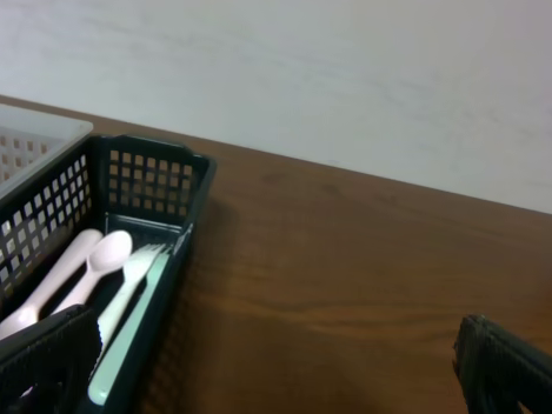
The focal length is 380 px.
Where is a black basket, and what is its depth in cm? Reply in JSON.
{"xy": [127, 182], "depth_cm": 37.3}
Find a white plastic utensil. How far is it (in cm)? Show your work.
Pixel: (111, 253)
Edge pixels: (53, 311), (129, 235)
Size in the image = sqrt((129 - 53)**2 + (311 - 235)**2) = 107 px
Actual size ~ 8.3 cm
Depth = focal length * actual size / size in the image = 380 * 8.3 / 107 = 29.5 cm
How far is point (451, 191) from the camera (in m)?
0.636
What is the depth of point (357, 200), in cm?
53.9
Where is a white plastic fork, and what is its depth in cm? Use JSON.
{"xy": [140, 261], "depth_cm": 31.7}
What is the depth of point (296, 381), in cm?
27.5
